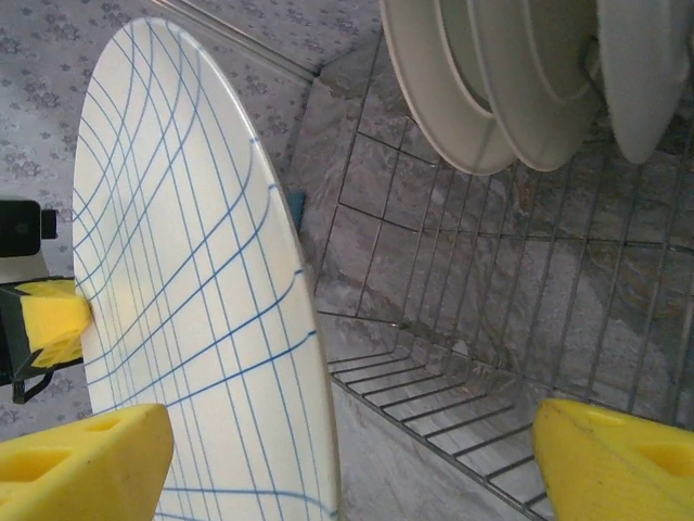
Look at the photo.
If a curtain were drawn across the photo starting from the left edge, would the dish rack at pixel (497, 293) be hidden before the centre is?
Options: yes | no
no
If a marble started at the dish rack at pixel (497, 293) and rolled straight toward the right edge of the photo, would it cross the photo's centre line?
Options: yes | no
no
